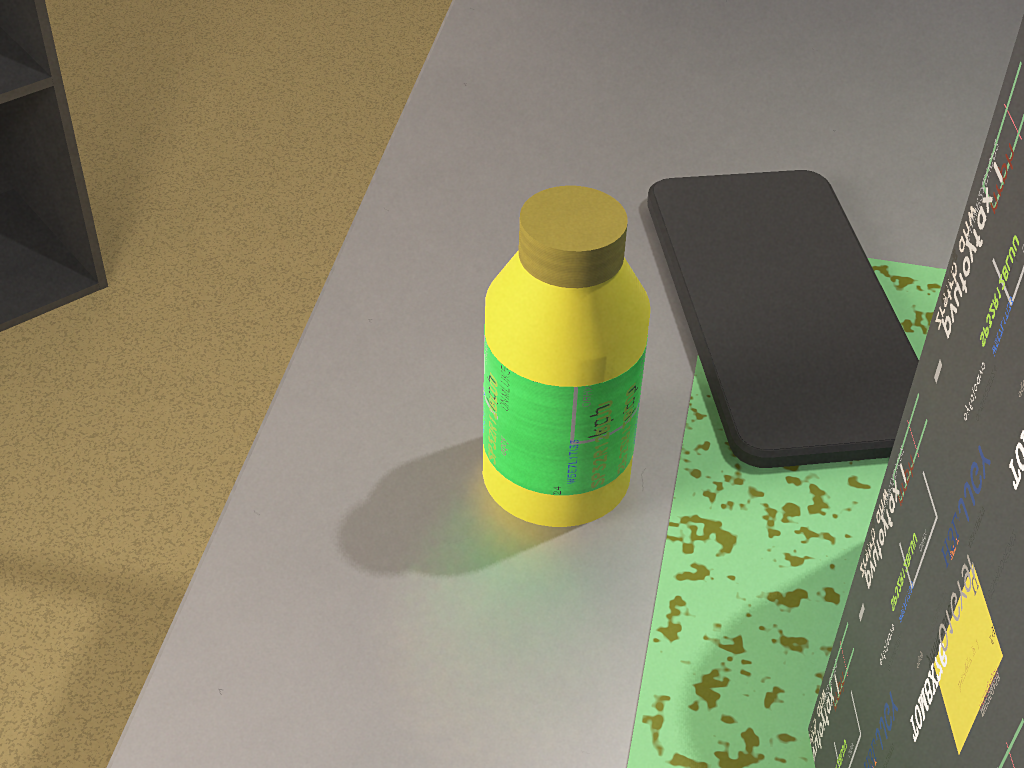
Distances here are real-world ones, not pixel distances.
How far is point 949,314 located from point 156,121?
2.04 m

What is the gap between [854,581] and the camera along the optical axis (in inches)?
13.84

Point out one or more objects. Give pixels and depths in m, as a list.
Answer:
- phone (785,316): 0.514 m

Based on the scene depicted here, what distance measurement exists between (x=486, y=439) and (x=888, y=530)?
0.16 m

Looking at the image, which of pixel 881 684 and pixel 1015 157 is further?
pixel 881 684

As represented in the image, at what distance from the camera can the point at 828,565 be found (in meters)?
0.44

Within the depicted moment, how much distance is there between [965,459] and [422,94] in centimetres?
40.3

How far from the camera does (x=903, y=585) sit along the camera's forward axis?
0.31m

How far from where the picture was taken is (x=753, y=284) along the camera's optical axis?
0.53 m

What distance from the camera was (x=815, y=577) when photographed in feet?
1.44

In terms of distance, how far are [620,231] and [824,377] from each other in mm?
131

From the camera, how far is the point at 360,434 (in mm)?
479

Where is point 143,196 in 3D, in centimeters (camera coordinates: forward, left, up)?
(205.1, 52.7, 26.8)

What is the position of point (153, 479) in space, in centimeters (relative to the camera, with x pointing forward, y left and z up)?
(166.0, 41.5, -11.1)

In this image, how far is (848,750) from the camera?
1.169ft

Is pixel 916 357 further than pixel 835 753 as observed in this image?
Yes

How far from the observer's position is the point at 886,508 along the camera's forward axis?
325mm

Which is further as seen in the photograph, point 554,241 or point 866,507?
point 866,507
